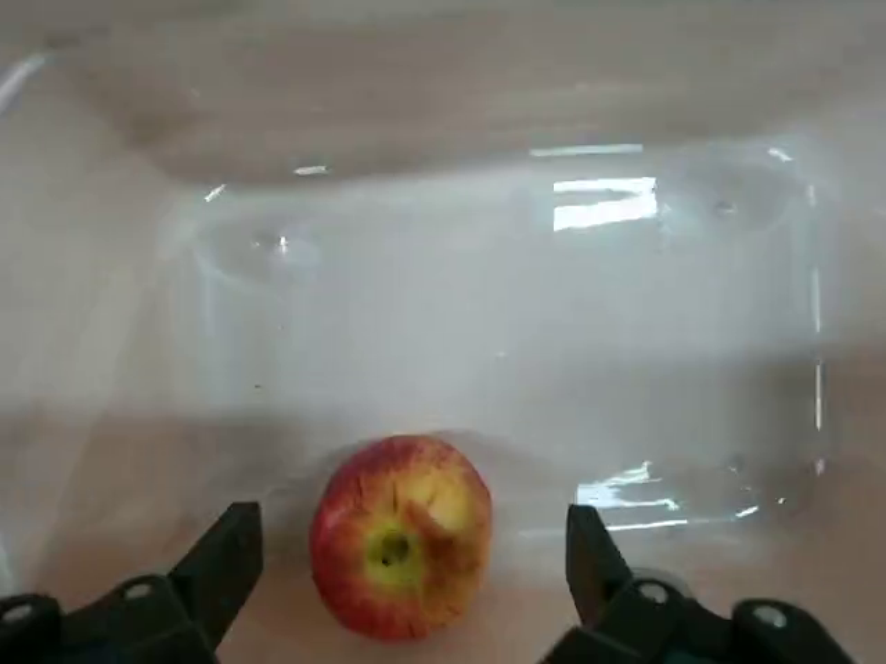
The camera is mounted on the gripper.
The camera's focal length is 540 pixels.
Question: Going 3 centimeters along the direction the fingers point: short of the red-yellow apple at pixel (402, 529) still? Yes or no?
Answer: no

